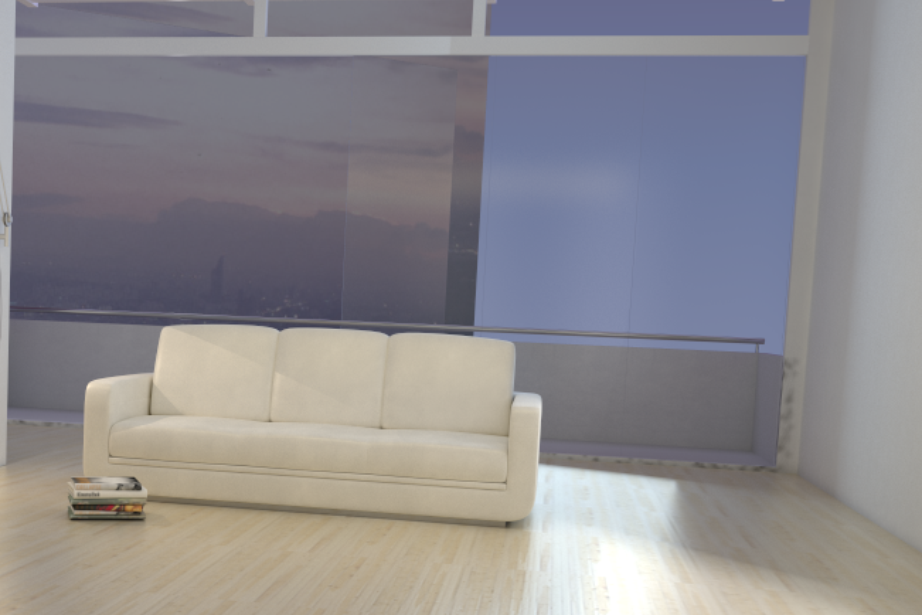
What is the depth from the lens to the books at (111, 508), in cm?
558.3
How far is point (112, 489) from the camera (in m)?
5.558
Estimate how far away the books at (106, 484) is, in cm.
557.2
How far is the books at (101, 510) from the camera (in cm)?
558.2
